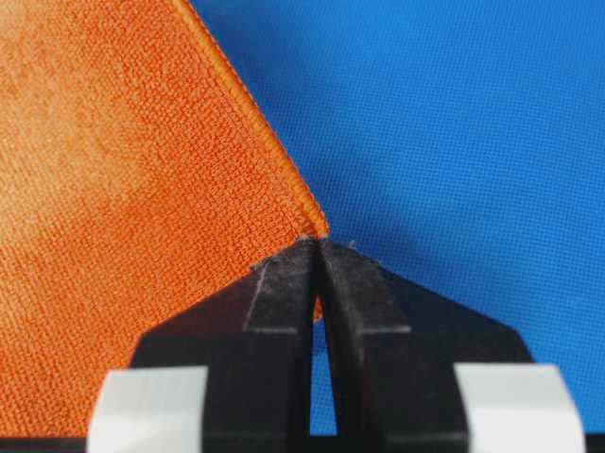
The z-distance from the camera to point (515,222) is 172mm.
The picture puts point (461,237) at a depth of 173mm.
The real-world distance between point (493,229) and point (461,237) is approximately 9mm.
The distance from the camera to point (493,229) comes out to 172mm.
The distance from the camera to point (603,151) is 175mm.
